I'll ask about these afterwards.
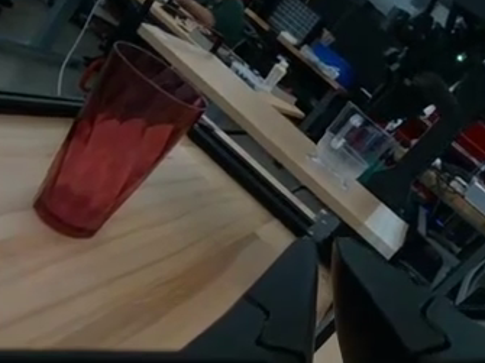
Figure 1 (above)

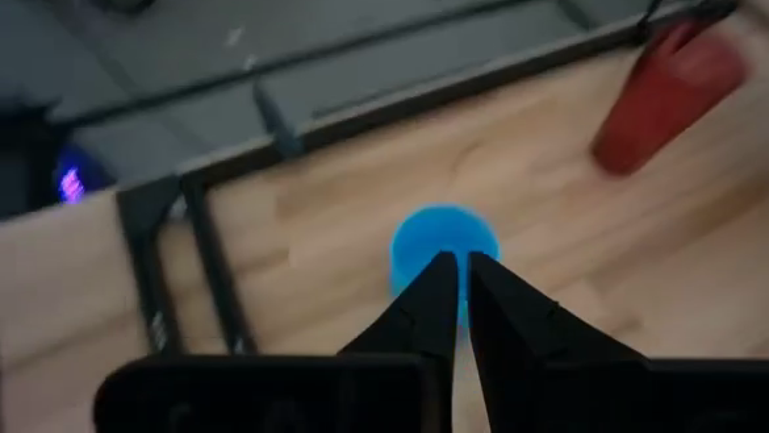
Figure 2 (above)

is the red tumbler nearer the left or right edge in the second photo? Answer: right
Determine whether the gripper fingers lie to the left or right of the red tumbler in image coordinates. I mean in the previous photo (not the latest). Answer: right
